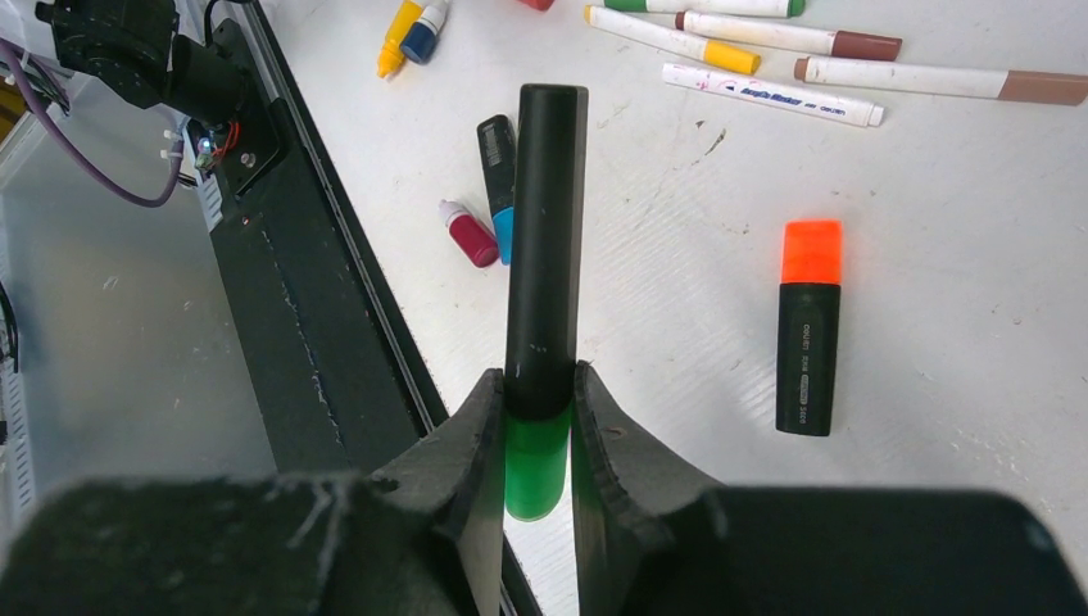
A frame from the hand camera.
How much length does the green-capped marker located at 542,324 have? 9.8 cm
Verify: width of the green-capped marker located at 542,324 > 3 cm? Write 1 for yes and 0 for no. 0
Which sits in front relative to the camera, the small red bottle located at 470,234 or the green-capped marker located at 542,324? the green-capped marker
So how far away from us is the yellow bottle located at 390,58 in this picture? 42.8 cm
